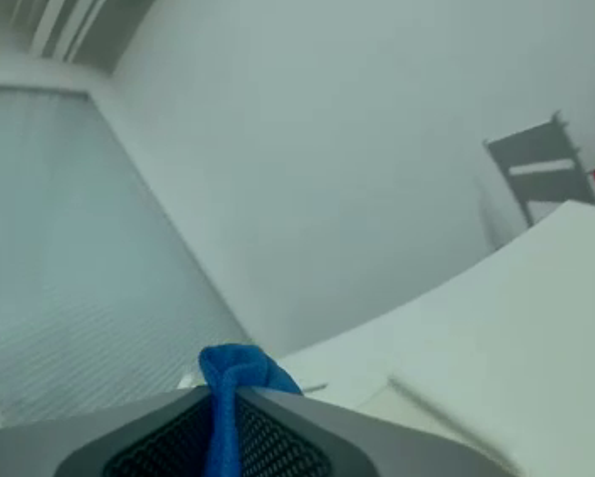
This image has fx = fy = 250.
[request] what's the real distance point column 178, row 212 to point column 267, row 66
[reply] That's roughly 0.832 meters.
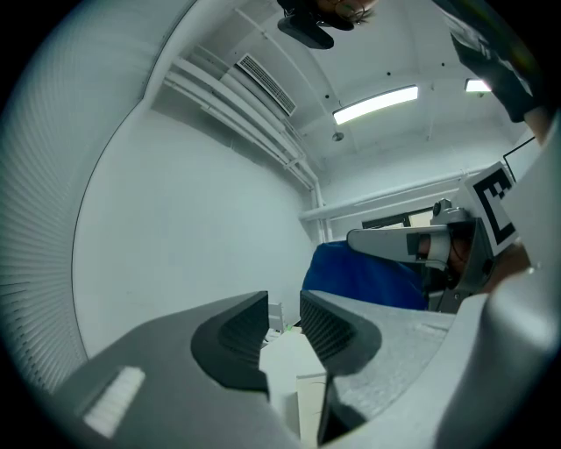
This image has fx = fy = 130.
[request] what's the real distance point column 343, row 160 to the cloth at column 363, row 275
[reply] That's roughly 3.192 meters.
